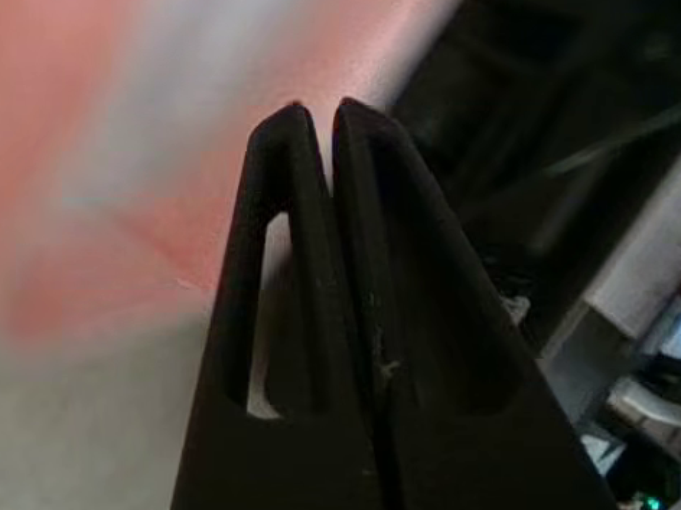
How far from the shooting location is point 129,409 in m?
0.661

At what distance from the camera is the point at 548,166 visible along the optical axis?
43.7 centimetres

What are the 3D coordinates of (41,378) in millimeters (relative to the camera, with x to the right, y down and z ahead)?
(-192, 78, 590)

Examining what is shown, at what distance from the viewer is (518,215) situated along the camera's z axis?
442mm

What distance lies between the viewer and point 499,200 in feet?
1.467

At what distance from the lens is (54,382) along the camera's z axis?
600 millimetres

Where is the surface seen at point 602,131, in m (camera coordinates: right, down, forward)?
(0.116, -0.056, 0.429)

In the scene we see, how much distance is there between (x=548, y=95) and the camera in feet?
1.515

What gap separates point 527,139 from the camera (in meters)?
0.456

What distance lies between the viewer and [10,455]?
2.000 ft

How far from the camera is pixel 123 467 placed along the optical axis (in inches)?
26.95
